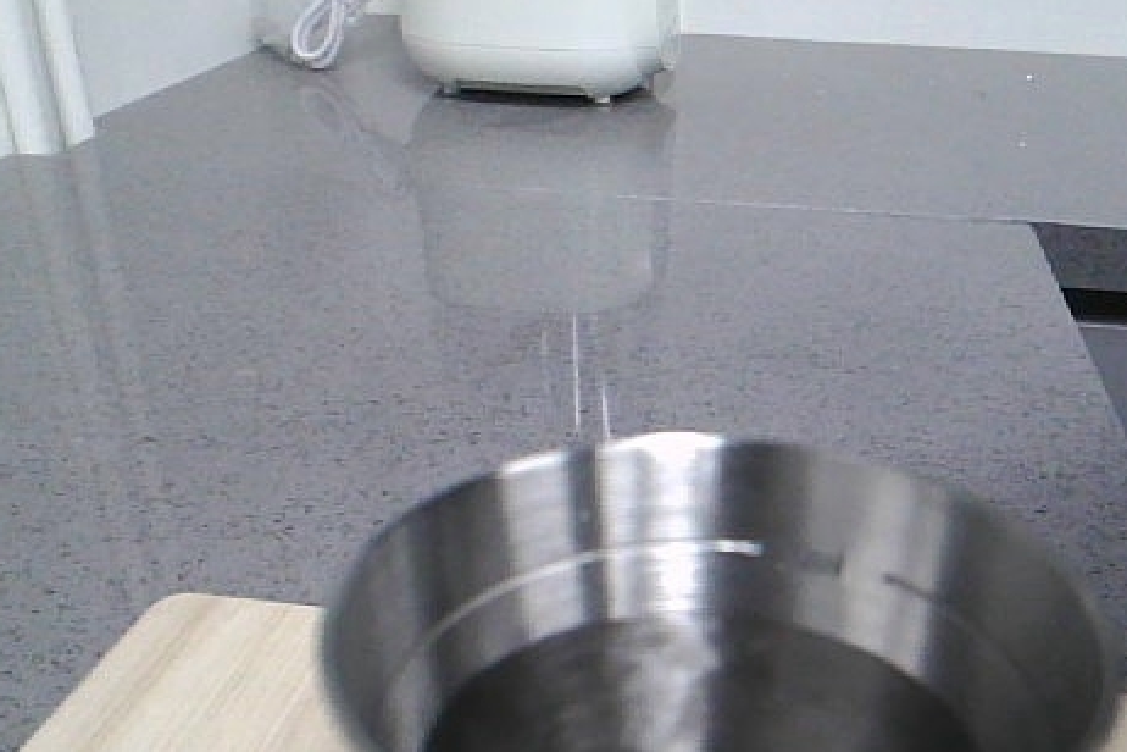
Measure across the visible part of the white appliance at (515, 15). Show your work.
Physical size ~ 20.6 cm
Edges: (404, 8), (674, 26)
Apparent size = sqrt((674 - 404)**2 + (26 - 8)**2) = 271 px
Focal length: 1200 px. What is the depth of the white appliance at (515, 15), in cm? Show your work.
Depth = focal length * physical size / apparent size = 1200 * 20.6 / 271 = 91.2 cm
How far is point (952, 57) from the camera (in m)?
1.19
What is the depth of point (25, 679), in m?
0.32
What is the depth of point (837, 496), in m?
0.13
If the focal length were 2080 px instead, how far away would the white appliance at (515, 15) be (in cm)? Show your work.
Depth = focal length * physical size / apparent size = 2080 * 20.6 / 271 = 158.1 cm
